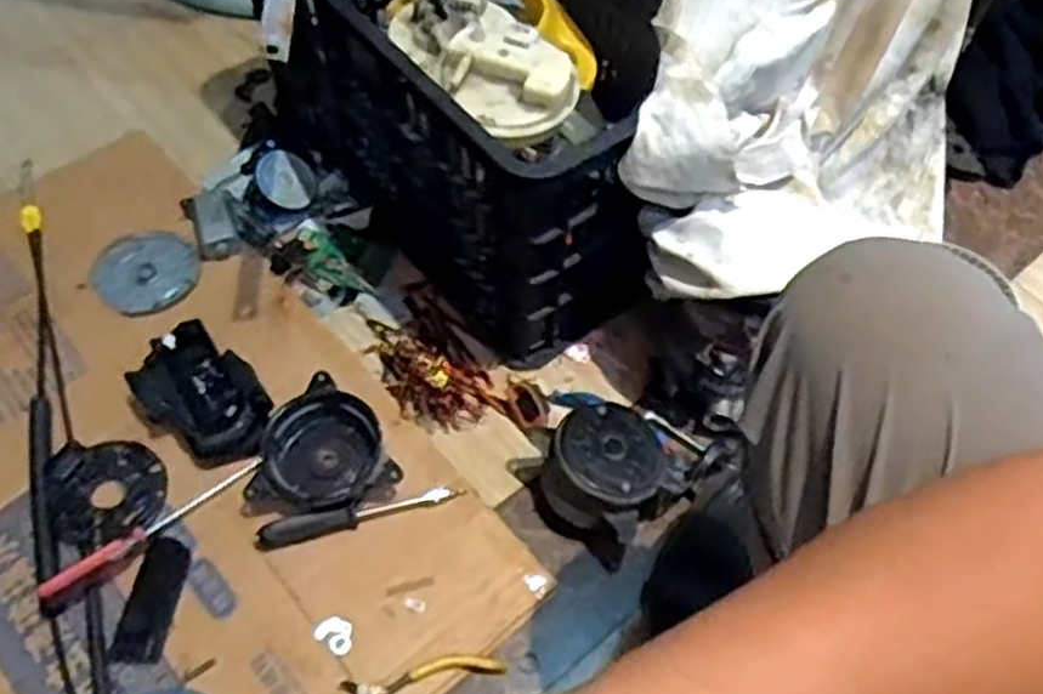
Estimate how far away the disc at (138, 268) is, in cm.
89.0
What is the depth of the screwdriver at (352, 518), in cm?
75.8
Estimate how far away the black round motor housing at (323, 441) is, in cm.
76.0
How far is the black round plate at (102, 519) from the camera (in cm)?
75.6
